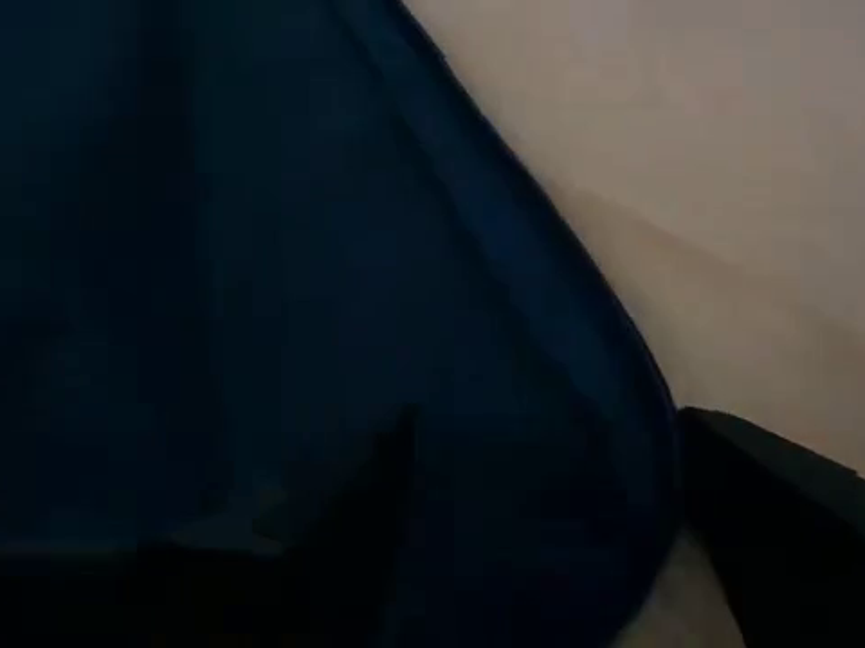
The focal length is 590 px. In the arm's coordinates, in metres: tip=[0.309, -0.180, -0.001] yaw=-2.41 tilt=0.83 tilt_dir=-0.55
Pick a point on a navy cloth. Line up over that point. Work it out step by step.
Navy cloth: at (244, 252)
Going straight down, the gripper lands at: (544, 426)
Error right in the picture ≈ -0.068 m
Error up in the picture ≈ 0.045 m
Picture right, in the arm's axes = (cos(yaw), sin(yaw)) = (cos(-2.41), sin(-2.41)) = (-0.744, -0.668)
Picture up, in the arm's axes = (-sin(yaw), cos(yaw)) = (0.668, -0.744)
Move = error right · picture right + error up · picture up = -0.068 · (-0.744, -0.668) + 0.045 · (0.668, -0.744) = (0.081, 0.012) m
New position = tip + move = (0.309, -0.180) + (0.081, 0.012) = (0.390, -0.168) m
Length of the move = √(0.081² + 0.012²) = 0.082 m
Lined up before moving (within 0.02 m)? 0.082 ≥ 0.02, so no
